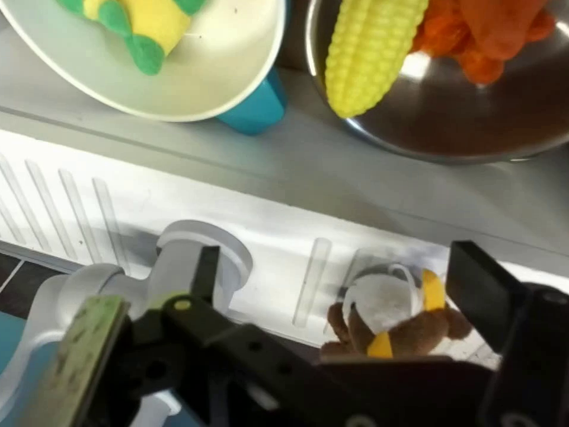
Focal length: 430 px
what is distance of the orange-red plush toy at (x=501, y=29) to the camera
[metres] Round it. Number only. 0.16
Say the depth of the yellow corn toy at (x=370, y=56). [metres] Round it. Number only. 0.17
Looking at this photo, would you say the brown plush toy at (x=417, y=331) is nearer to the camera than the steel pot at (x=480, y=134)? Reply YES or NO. YES.
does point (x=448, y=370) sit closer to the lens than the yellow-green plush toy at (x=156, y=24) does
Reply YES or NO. YES.
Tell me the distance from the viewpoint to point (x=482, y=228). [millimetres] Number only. 191
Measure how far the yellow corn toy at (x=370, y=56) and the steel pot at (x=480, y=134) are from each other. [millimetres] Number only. 69
